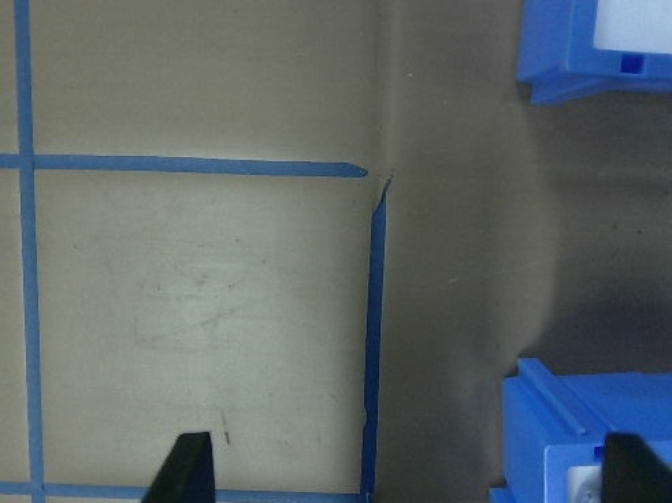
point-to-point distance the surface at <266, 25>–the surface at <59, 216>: 7.5 inches
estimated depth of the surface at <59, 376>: 17.6 inches
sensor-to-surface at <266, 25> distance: 16.1 inches
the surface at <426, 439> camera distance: 17.5 inches
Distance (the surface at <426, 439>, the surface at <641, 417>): 5.8 inches
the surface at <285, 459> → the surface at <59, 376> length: 6.7 inches
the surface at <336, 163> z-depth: 16.6 inches
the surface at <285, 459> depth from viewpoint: 17.7 inches
